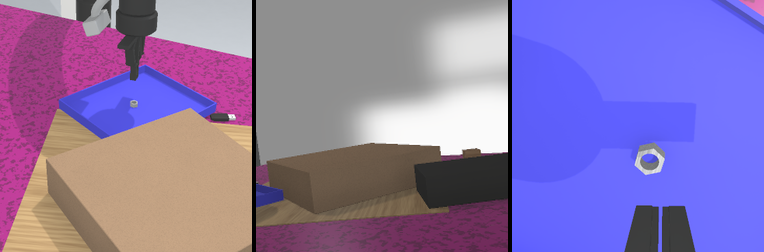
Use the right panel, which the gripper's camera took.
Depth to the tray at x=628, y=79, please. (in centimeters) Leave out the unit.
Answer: 12.7
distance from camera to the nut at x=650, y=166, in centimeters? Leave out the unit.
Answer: 13.9
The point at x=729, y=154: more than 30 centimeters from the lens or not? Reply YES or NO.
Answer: NO
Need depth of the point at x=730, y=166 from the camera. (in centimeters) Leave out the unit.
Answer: 13.8
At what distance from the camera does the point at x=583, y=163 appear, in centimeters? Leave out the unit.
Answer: 14.6
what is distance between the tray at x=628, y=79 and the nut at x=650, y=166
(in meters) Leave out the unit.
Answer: 0.043
